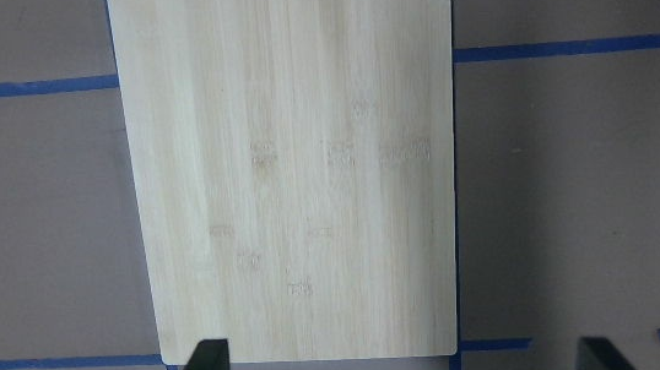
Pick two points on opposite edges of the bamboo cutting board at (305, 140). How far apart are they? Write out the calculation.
True span: about 23.8 cm
Edge pixels: (130, 148), (452, 135)
Apparent span = sqrt((452 - 130)^2 + (148 - 135)^2) = 322 px
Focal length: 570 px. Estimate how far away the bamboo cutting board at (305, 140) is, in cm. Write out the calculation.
Distance from the camera = focal length * true span / apparent span = 570 * 23.8 / 322 = 42.1 cm
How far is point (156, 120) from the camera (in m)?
0.415
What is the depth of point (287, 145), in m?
0.417
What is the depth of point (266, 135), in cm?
41.6
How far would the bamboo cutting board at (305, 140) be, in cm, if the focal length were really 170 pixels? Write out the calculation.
Distance from the camera = focal length * true span / apparent span = 170 * 23.8 / 322 = 12.6 cm
